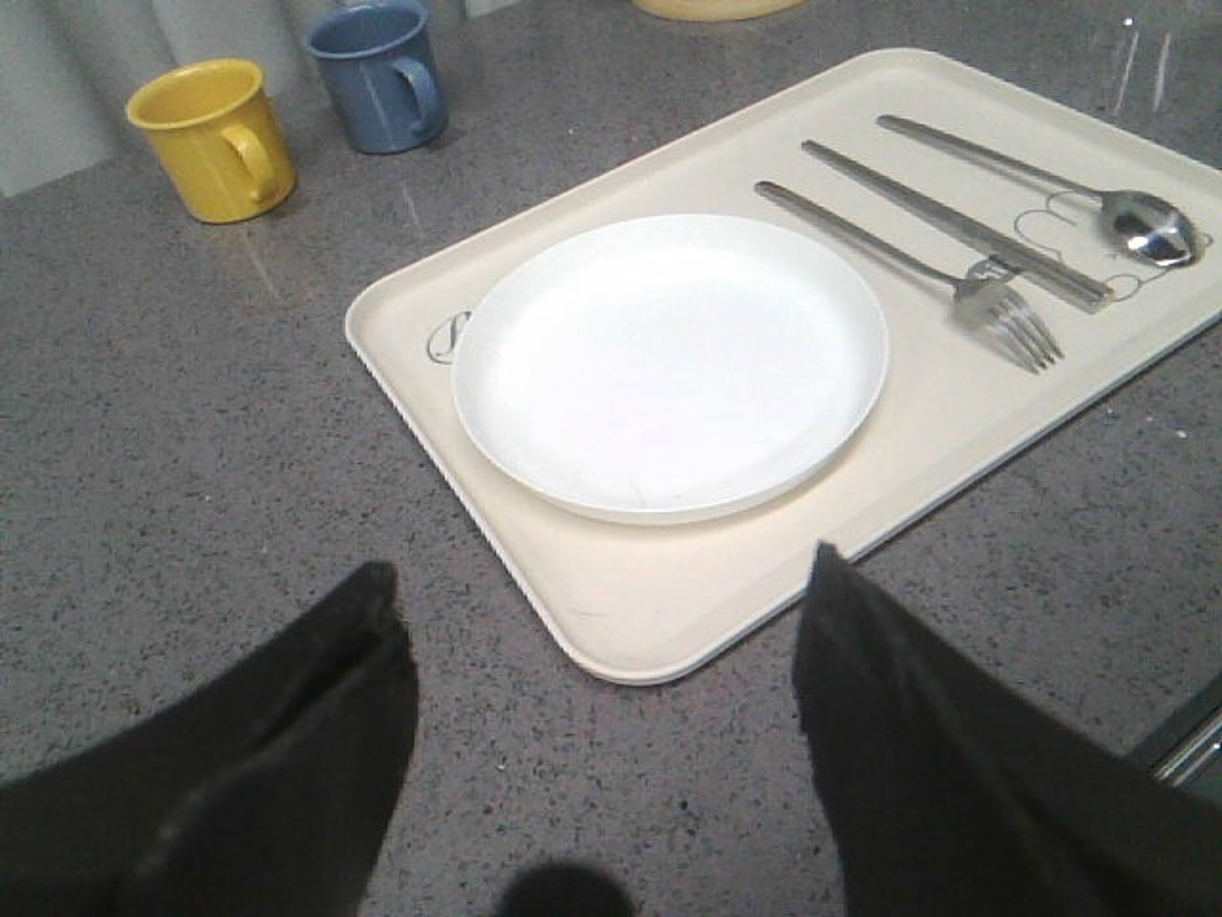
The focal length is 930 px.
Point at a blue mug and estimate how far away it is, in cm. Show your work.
Location: (371, 48)
Edge pixels: (328, 87), (435, 67)
Size in the image = sqrt((435 - 328)^2 + (87 - 67)^2) = 109 px
True size ≈ 6.5 cm
Depth = focal length * true size / size in the image = 930 * 6.5 / 109 = 55.5 cm
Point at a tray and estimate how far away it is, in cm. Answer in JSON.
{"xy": [642, 602], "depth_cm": 33.1}
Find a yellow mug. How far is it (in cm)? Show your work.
Location: (205, 119)
Edge pixels: (185, 66), (236, 220)
Size in the image = sqrt((236 - 185)^2 + (220 - 66)^2) = 162 px
True size ≈ 9.3 cm
Depth = focal length * true size / size in the image = 930 * 9.3 / 162 = 53.4 cm
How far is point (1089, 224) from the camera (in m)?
0.438
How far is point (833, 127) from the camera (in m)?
0.529
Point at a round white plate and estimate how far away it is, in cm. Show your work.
Location: (669, 367)
Edge pixels: (453, 368), (884, 368)
Size in the image = 884 - 453 = 431 px
True size ≈ 18.0 cm
Depth = focal length * true size / size in the image = 930 * 18.0 / 431 = 38.8 cm
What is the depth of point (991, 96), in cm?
52.5
